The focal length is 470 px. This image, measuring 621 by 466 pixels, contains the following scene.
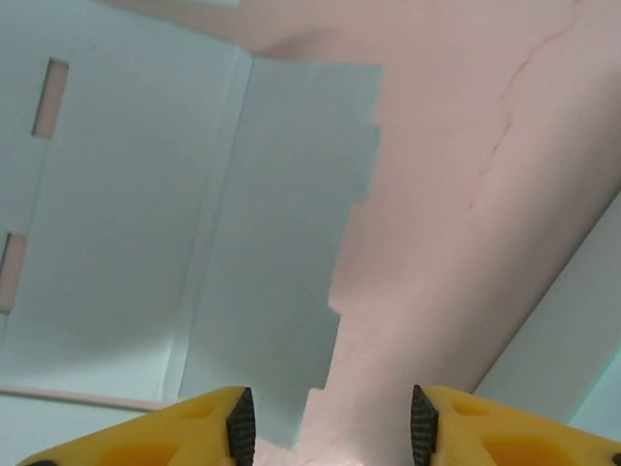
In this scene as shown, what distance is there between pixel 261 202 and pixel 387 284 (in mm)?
46

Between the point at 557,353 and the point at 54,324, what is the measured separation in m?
0.14

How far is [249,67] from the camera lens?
0.13 m

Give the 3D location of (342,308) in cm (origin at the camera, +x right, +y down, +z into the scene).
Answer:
(1.0, 2.3, 14.1)

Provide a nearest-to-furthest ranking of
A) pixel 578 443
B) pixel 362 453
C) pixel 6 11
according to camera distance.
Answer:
pixel 578 443 < pixel 6 11 < pixel 362 453

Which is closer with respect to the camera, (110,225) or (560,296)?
(110,225)

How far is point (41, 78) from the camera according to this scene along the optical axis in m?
0.12

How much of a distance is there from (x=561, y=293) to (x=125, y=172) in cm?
14.0

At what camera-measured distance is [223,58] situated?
0.13 meters

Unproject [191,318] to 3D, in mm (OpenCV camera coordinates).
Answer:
(-33, 24, 130)

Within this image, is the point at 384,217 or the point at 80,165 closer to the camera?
the point at 80,165

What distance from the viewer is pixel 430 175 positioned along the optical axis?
0.15 meters

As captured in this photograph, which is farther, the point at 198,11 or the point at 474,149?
the point at 474,149

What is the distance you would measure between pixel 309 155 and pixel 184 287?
0.05 m

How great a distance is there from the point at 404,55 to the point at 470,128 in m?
0.03

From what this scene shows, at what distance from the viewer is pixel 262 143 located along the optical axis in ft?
0.43

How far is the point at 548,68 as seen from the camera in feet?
0.51

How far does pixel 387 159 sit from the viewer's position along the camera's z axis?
143 millimetres

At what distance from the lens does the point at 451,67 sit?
0.484 ft

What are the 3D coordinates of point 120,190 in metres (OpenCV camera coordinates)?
(-0.050, -0.011, 0.124)

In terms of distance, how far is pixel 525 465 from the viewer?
70 millimetres

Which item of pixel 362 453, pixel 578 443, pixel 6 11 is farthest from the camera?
pixel 362 453

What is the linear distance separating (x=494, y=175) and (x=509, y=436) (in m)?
0.10
